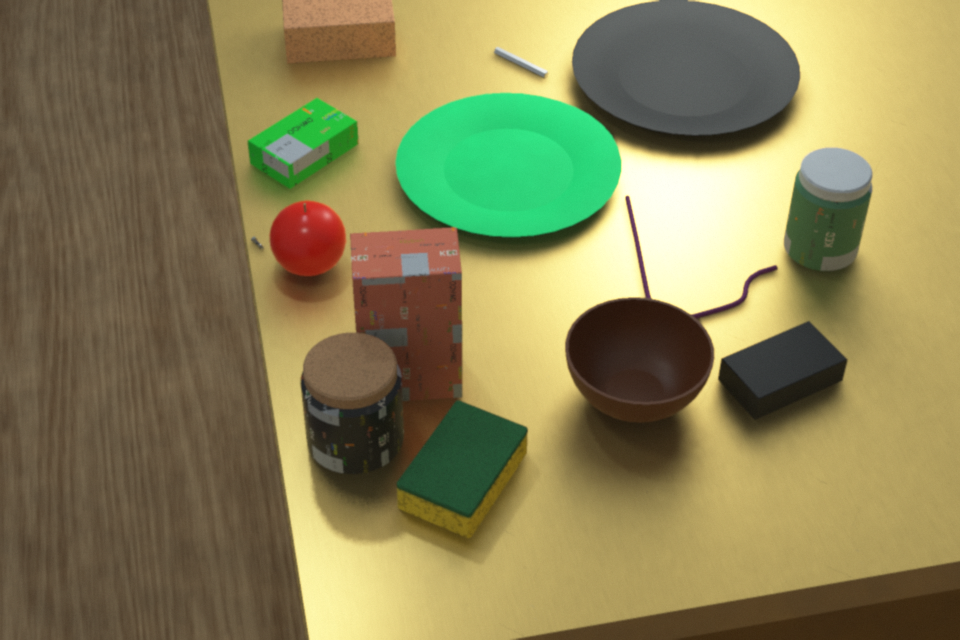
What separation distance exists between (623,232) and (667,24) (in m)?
0.38

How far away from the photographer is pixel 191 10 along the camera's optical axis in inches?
131.71

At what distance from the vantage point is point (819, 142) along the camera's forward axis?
179.4 cm

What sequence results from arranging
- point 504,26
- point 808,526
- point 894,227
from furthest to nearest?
point 504,26, point 894,227, point 808,526

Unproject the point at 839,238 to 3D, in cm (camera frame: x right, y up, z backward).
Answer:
(36.1, 8.2, -160.5)

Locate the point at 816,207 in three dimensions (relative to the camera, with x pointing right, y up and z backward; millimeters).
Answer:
(334, 112, -1584)

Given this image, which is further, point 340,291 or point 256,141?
point 256,141

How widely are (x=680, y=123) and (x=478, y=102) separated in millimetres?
230

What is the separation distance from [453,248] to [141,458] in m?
1.20

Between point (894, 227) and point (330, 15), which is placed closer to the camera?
point (894, 227)

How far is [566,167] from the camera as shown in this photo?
1754 millimetres

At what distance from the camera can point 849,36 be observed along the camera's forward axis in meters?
1.94

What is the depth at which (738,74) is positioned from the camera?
6.159 feet

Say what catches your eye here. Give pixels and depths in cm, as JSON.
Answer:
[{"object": "sponge", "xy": [462, 468], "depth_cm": 141.0}]

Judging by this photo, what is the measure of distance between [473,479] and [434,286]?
0.568 feet

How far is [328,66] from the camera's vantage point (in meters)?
1.89

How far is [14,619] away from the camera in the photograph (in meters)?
2.27

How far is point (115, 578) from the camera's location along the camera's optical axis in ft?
7.61
